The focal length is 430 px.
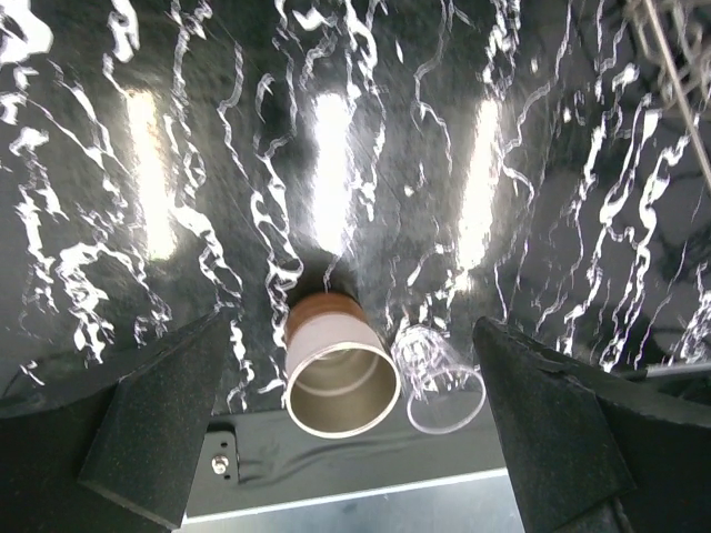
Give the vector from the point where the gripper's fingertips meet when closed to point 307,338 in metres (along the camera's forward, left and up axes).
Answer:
(0.145, 0.032, -0.027)

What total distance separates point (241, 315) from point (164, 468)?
9.59 inches

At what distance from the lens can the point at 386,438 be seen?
0.43m

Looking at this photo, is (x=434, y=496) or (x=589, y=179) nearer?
(x=589, y=179)

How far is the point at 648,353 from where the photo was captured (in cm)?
46.8

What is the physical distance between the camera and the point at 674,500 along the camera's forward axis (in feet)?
0.21

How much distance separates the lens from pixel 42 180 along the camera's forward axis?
27.2 centimetres

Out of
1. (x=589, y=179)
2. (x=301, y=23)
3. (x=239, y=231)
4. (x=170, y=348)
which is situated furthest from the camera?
(x=589, y=179)

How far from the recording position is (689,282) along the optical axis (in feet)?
1.43

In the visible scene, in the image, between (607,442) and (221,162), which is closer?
(607,442)

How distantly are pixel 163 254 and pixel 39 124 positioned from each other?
10.6 cm

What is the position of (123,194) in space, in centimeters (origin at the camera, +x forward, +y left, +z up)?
(28.6, 15.5, 5.0)

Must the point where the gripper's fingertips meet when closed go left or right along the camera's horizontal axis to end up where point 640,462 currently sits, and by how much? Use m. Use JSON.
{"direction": "right", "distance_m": 0.047}

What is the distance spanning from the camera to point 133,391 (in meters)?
0.09

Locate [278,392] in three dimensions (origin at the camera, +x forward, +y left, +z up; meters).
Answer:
(0.380, 0.069, -0.107)

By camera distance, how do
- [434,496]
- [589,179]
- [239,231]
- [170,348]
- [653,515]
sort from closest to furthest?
1. [653,515]
2. [170,348]
3. [239,231]
4. [589,179]
5. [434,496]

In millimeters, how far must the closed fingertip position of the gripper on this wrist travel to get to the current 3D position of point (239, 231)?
190

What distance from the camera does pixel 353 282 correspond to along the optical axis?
0.35 m

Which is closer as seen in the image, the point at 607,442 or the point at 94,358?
the point at 607,442

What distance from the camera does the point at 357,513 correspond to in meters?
0.47

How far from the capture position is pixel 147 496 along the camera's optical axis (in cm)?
9.4

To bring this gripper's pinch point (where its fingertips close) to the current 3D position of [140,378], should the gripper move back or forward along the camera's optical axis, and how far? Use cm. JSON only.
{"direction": "back", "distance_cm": 6.0}

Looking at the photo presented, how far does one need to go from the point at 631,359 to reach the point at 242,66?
475mm

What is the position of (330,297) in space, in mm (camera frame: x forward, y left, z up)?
(340, 21, -21)

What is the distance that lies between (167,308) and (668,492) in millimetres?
323

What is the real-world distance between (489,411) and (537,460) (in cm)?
36.6

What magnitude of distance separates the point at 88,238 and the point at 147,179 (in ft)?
0.19
